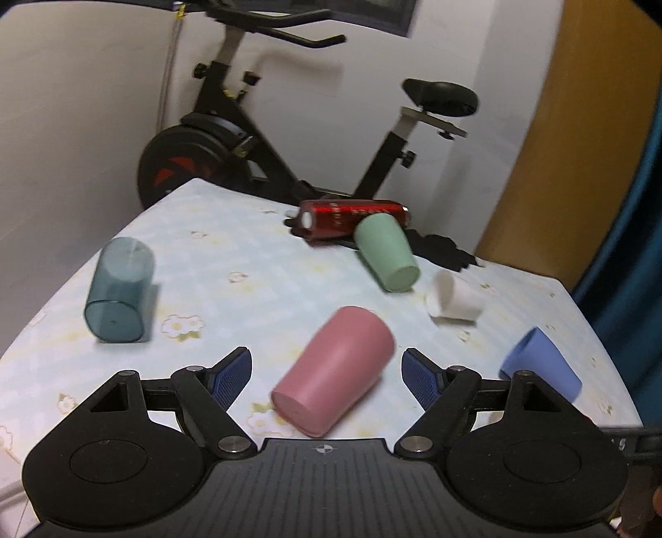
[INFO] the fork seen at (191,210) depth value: Not found
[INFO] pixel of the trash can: Not in frame
[INFO] camera depth of the surface at (293,100): 990 mm
[INFO] exercise bike position in the image: (231,136)
[INFO] floral tablecloth (x, y): (256,265)
[INFO] can see the black cloth: True
[INFO] red cylindrical can (x, y): (351,217)
